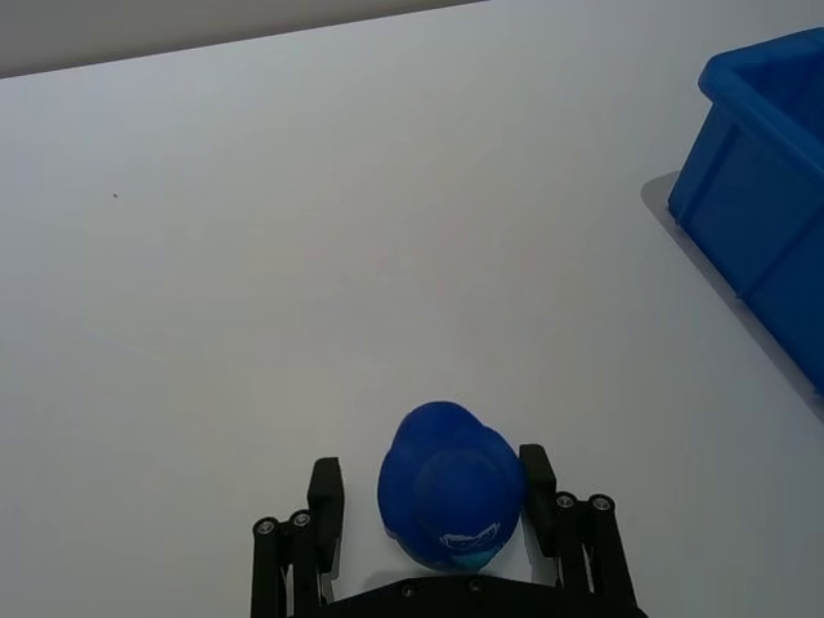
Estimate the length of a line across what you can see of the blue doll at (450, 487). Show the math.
True span ~ 4.7 cm
Edge pixels: (404, 549), (493, 430)
Span in the image = sqrt((493 - 404)**2 + (549 - 430)**2) = 149 px
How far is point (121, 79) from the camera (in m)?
0.33
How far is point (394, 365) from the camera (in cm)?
21.0
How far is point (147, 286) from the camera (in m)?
0.23
